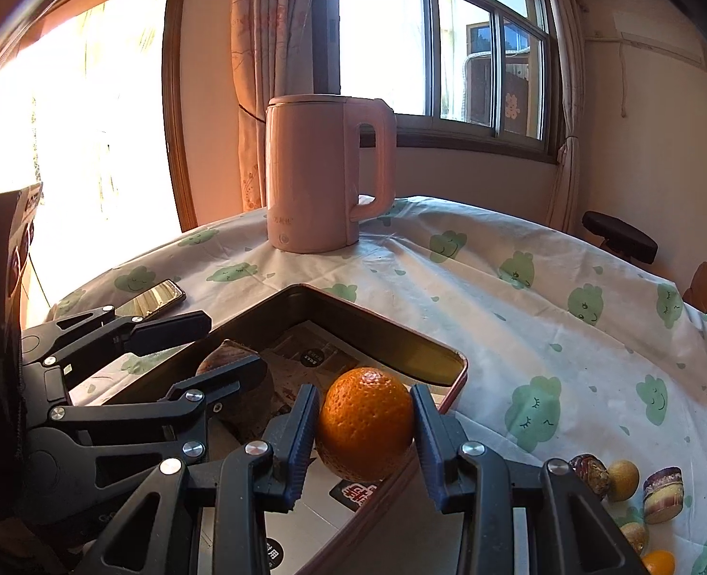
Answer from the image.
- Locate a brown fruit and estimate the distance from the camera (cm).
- (226, 354), 15.3 cm
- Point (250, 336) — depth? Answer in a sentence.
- I'd say 21.0 cm.
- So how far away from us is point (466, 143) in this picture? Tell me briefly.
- Estimated at 128.8 cm.
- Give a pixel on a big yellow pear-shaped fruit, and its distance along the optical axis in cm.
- I'd need a view that shows the big yellow pear-shaped fruit, and this one doesn't.
